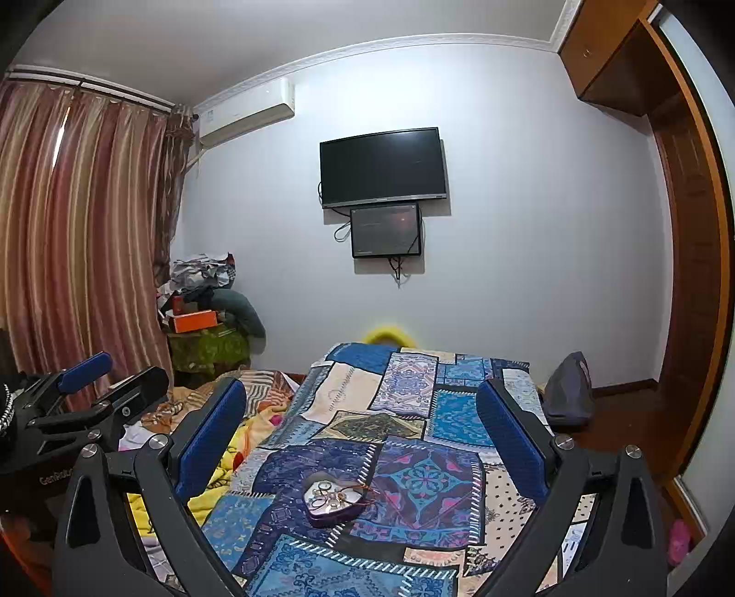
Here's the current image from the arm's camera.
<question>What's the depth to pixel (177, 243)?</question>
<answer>2.04 m</answer>
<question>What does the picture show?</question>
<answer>A bedroom seen past dark gripper fingers with blue pads, with a patchwork-covered bed in front of a white wall.</answer>
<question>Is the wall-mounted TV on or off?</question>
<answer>The screen is dark, so it looks off.</answer>
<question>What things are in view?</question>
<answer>Bed, patchwork cover, heart-shaped container, striped curtains, TV, air conditioner, grey bag, wooden door, gripper fingers</answer>
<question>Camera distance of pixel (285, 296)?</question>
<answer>1.88 m</answer>
